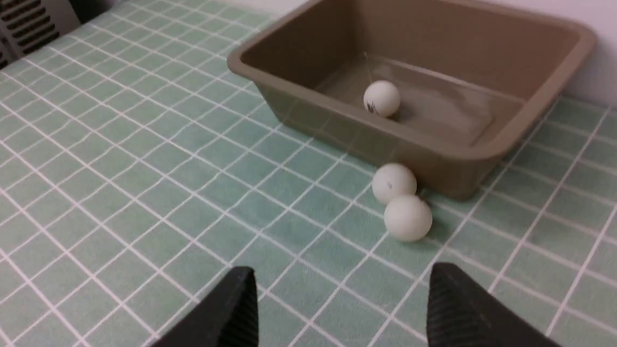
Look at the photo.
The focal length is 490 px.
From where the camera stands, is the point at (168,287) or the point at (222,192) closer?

point at (168,287)

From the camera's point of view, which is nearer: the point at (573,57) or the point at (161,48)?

point at (573,57)

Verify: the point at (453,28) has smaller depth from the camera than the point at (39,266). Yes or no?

No

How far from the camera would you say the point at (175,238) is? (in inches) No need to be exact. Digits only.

18

